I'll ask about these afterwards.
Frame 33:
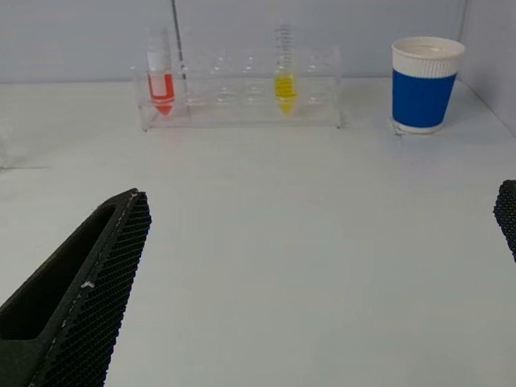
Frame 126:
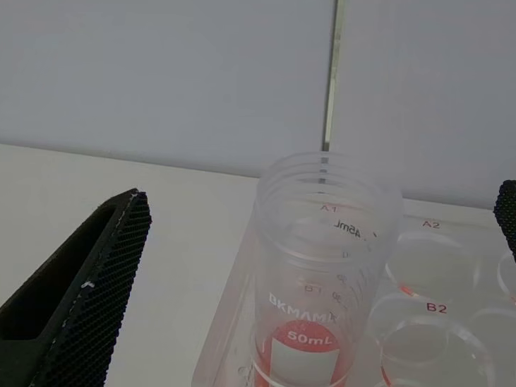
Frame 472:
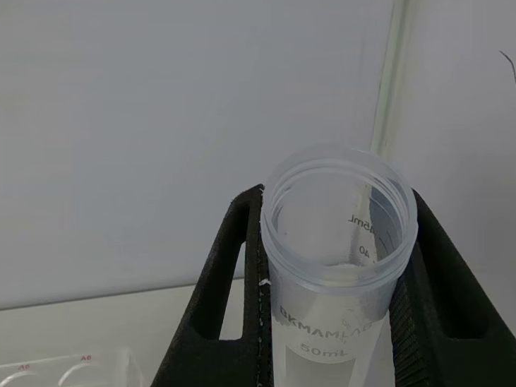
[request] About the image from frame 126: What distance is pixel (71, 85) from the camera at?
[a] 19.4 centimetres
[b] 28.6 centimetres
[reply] [b] 28.6 centimetres
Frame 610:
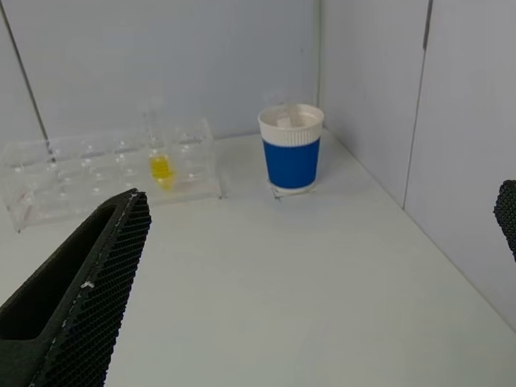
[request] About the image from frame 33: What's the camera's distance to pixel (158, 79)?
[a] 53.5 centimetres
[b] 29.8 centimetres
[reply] [a] 53.5 centimetres
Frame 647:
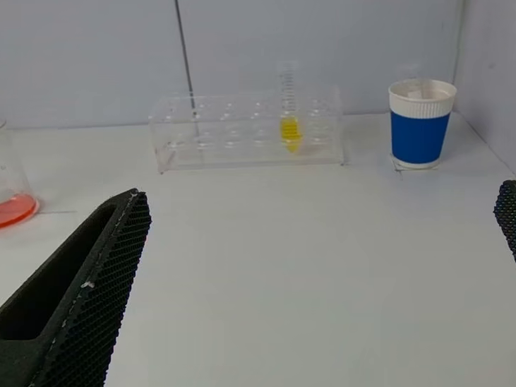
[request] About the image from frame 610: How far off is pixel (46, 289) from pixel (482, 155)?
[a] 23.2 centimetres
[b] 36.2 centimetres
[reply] [b] 36.2 centimetres
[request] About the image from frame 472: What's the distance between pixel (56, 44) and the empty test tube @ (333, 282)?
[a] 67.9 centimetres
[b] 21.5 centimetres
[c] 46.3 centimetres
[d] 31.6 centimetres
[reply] [b] 21.5 centimetres
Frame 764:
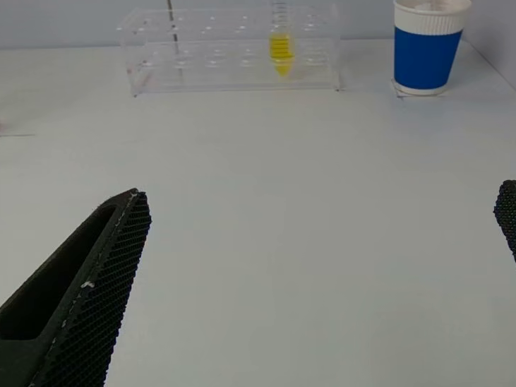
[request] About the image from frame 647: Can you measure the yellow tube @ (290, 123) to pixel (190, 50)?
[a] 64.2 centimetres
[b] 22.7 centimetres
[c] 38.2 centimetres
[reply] [b] 22.7 centimetres
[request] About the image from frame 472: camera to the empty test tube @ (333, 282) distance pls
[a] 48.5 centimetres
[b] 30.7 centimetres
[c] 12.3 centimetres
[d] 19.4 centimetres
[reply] [c] 12.3 centimetres
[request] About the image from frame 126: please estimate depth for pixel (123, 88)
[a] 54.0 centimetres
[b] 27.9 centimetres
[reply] [b] 27.9 centimetres
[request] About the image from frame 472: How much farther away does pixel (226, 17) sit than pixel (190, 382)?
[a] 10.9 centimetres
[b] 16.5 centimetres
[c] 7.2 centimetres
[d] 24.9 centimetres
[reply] [b] 16.5 centimetres
